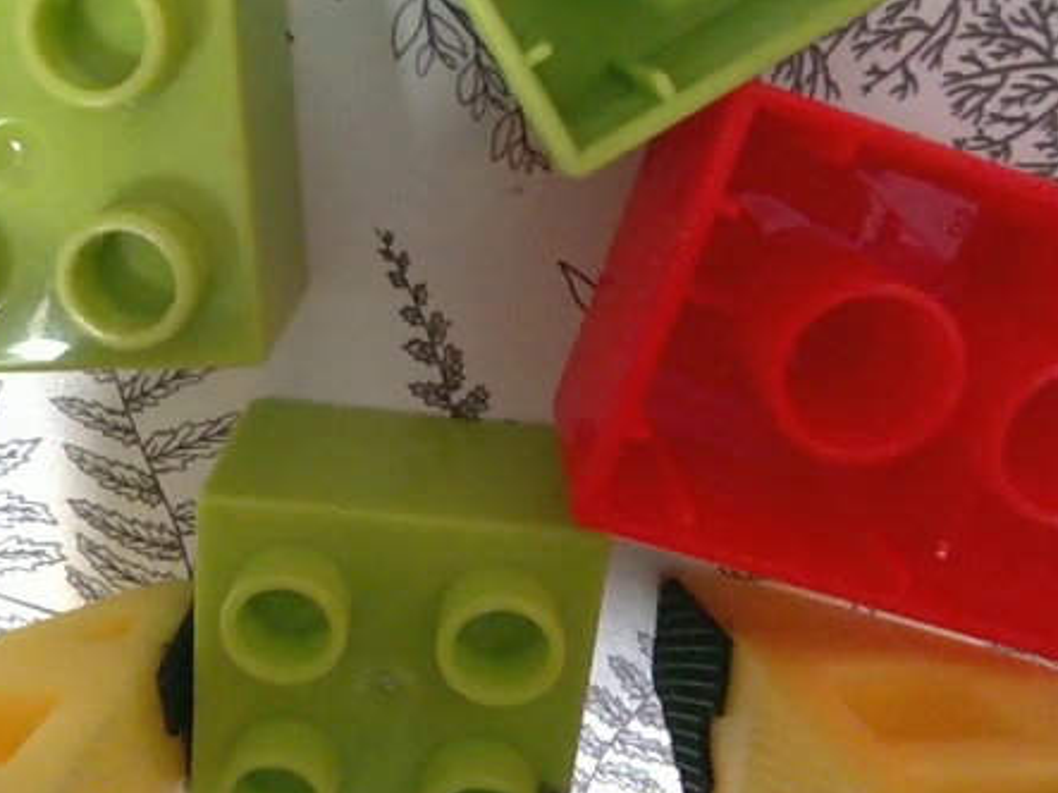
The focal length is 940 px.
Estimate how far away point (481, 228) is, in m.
0.083
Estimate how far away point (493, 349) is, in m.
0.086
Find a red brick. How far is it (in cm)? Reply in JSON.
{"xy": [906, 412], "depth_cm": 6.1}
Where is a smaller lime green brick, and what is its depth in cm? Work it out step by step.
Pixel: (392, 624)
Edge pixels: (194, 617), (597, 623)
Apparent size = √((597 - 194)² + (623 - 617)²) = 403 px
True size ≈ 3.1 cm
Depth = focal length · true size / apparent size = 940 · 3.1 / 403 = 7.2 cm
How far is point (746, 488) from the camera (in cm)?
6.8
